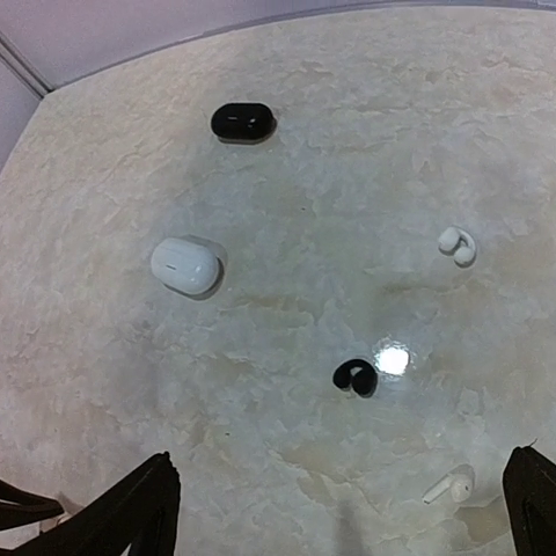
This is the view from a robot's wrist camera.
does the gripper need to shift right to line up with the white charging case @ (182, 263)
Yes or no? No
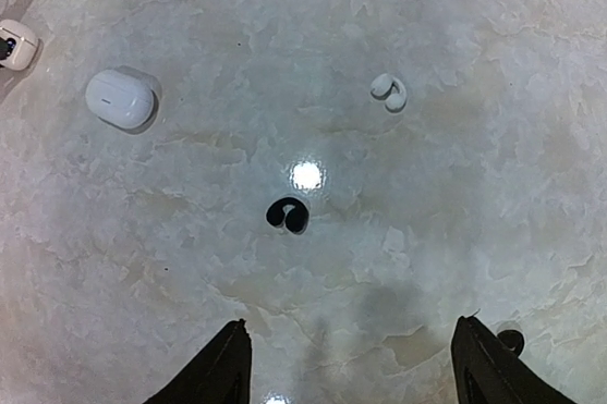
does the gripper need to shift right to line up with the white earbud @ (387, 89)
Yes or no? Yes
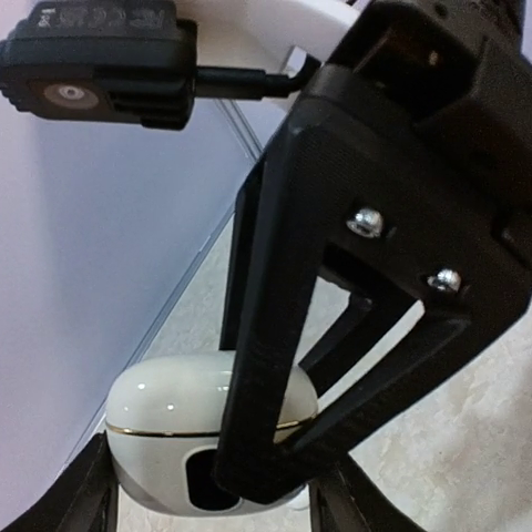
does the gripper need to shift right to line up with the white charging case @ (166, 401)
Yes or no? No
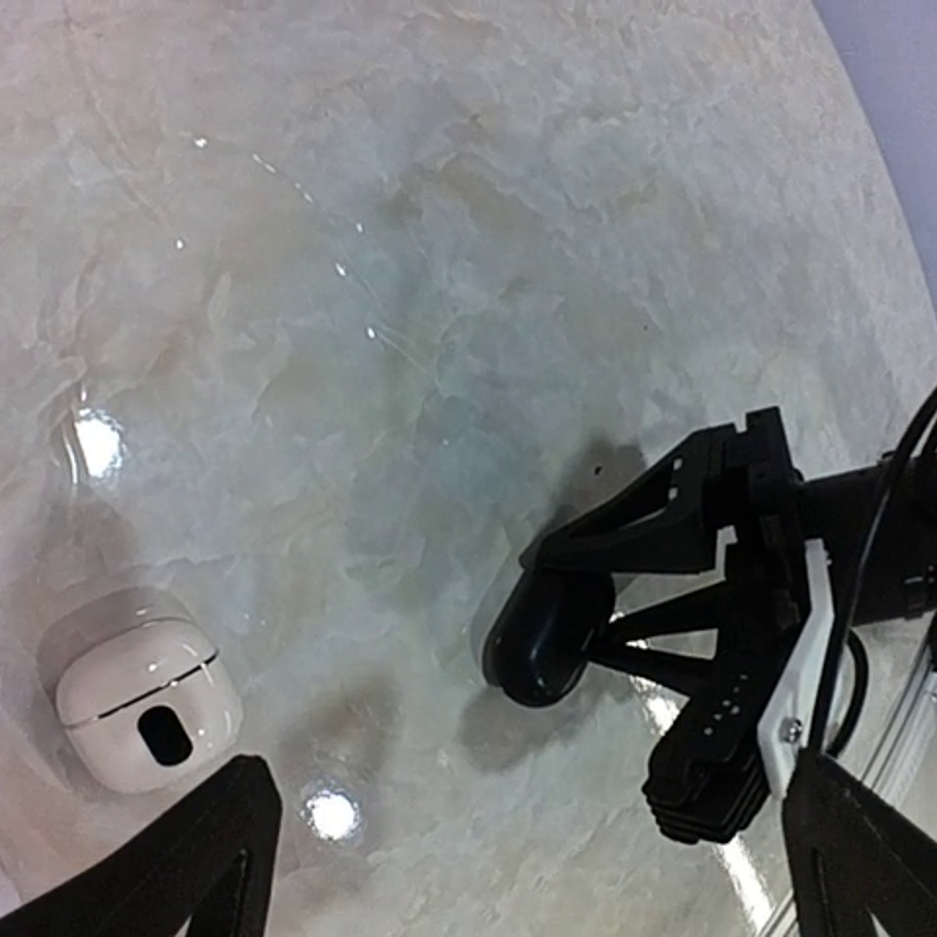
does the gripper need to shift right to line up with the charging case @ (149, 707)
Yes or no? No
